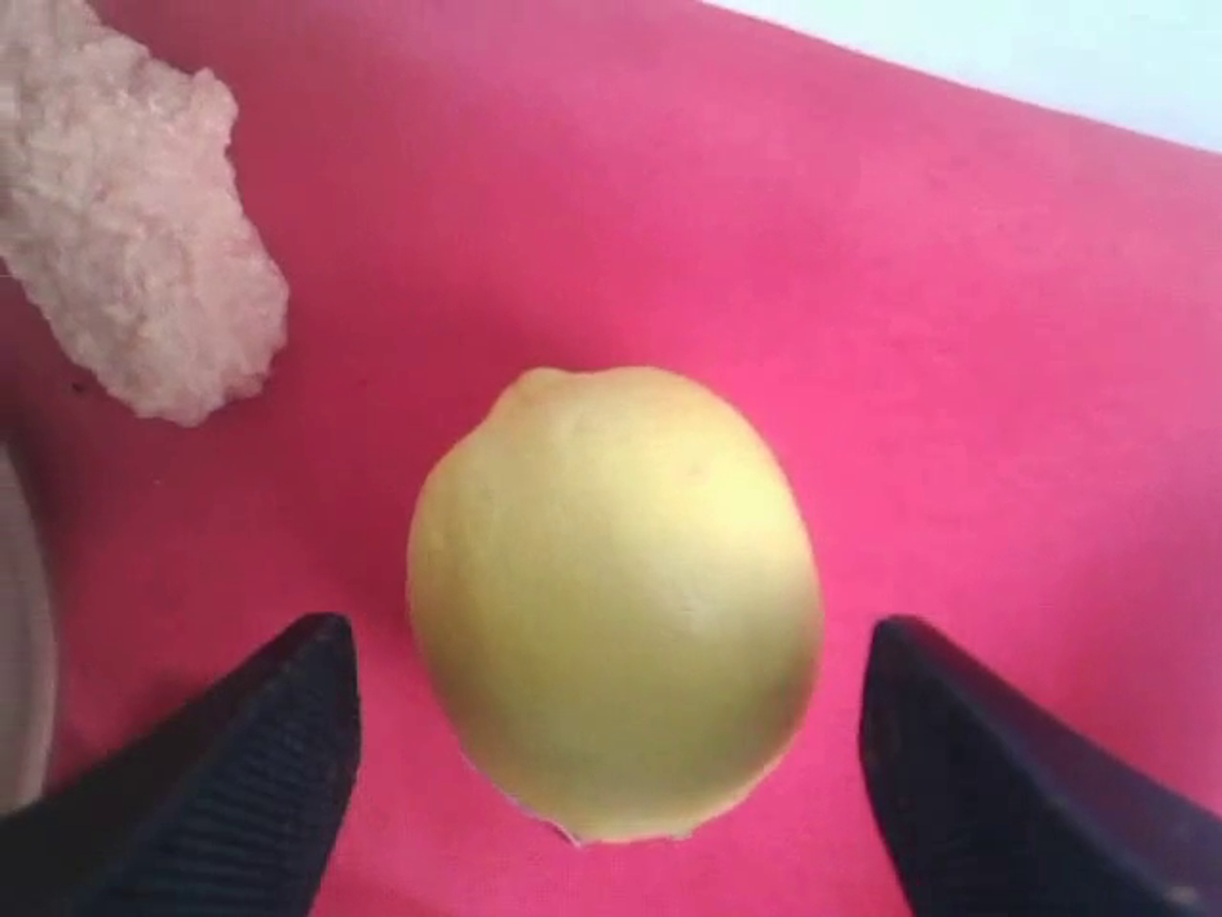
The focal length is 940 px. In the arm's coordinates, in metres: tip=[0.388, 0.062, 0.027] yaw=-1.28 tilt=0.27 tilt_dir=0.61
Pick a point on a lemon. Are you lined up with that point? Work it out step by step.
Lemon: pixel (611, 574)
Where the gripper would land: (619, 684)
Gap right in the image ~ -0.001 m
Gap up in the image ~ 0.018 m
Image right, in the arm's axes = (cos(yaw), sin(yaw)) = (cos(-1.28), sin(-1.28)) = (0.287, -0.958)
Image up, in the arm's axes = (-sin(yaw), cos(yaw)) = (0.958, 0.287)
Move = gap right * image right + gap up * image up = -0.001 * (0.287, -0.958) + 0.018 * (0.958, 0.287) = (0.017, 0.006) m
Target = tip + move = (0.388, 0.062) + (0.017, 0.006) = (0.405, 0.068) m
Length of the move = sqrt(0.017**2 + 0.006**2) = 0.018 m
Lined up (within 0.02 m)? 0.018 < 0.02, so yes
